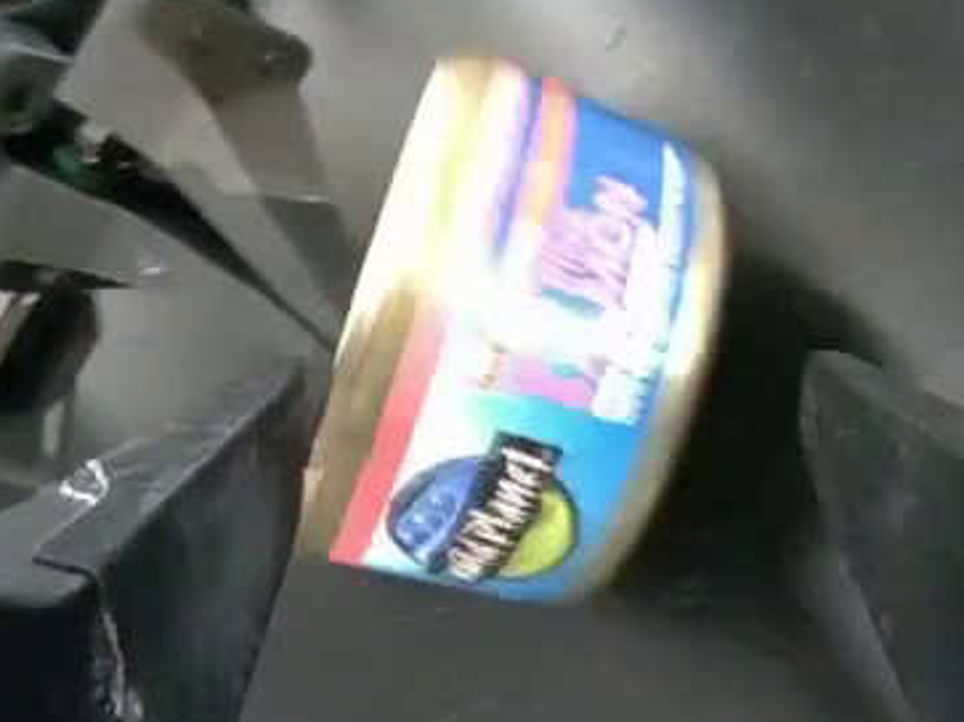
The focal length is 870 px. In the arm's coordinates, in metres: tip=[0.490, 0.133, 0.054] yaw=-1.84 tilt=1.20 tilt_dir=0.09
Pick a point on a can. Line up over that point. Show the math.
Can: at (532, 319)
Where the gripper would land: (646, 442)
Offset right in the image ≈ -0.003 m
Offset up in the image ≈ 0.012 m
Image right, in the arm's axes = (cos(yaw), sin(yaw)) = (cos(-1.84), sin(-1.84)) = (-0.266, -0.964)
Image up, in the arm's axes = (-sin(yaw), cos(yaw)) = (0.964, -0.266)
Move = offset right · image right + offset up · image up = -0.003 · (-0.266, -0.964) + 0.012 · (0.964, -0.266) = (0.012, 0.000) m
Goal = tip + move = (0.490, 0.133) + (0.012, 0.000) = (0.502, 0.133) m
Length of the move = √(0.012² + 0.000²) = 0.012 m
Lined up already (within 0.02 m)? 0.012 < 0.02, so yes
